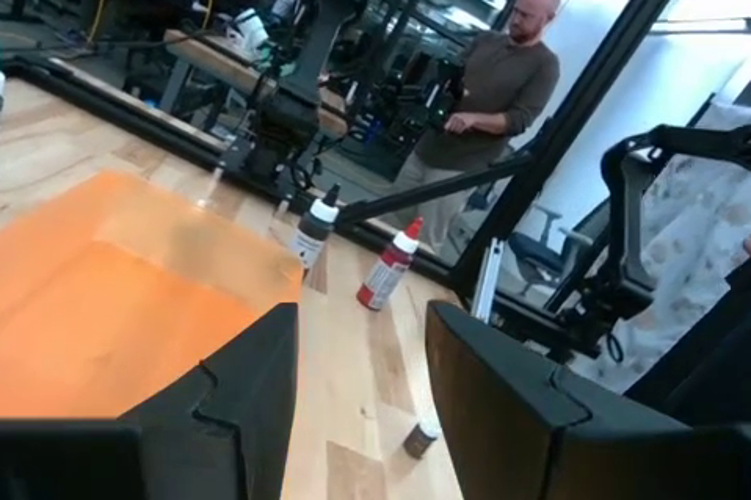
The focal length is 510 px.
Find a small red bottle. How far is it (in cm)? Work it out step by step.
Location: (391, 267)
Edges: (365, 306), (422, 219)
Apparent size = √((422 − 365)² + (306 − 219)²) = 104 px
True size ≈ 12.5 cm
Depth = focal length × true size / apparent size = 510 × 12.5 / 104 = 61.3 cm
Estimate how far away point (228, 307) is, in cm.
47.2
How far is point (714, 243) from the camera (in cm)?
236.8
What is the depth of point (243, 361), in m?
0.076
